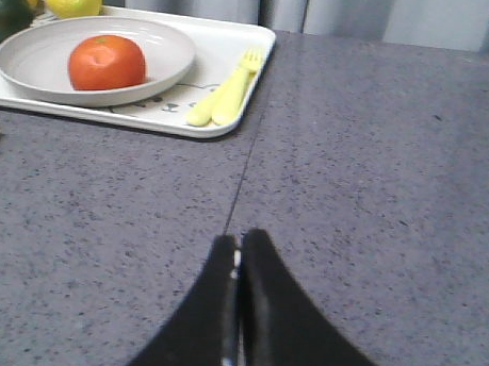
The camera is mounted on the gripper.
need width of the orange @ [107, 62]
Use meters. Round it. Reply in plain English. Approximately 0.07 m.
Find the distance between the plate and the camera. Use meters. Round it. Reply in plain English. Approximately 0.58 m.
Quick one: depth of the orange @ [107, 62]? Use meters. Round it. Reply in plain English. 0.47 m, roughly.
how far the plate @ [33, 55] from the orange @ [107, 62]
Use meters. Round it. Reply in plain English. Looks like 0.15 m.
